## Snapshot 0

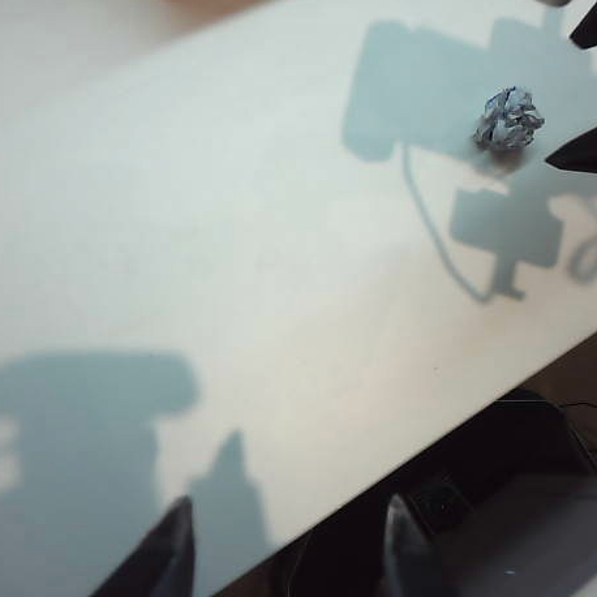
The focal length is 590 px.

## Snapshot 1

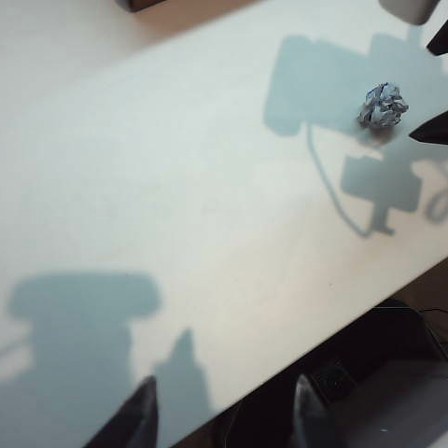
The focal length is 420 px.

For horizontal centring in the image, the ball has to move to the left.
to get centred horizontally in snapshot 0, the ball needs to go left.
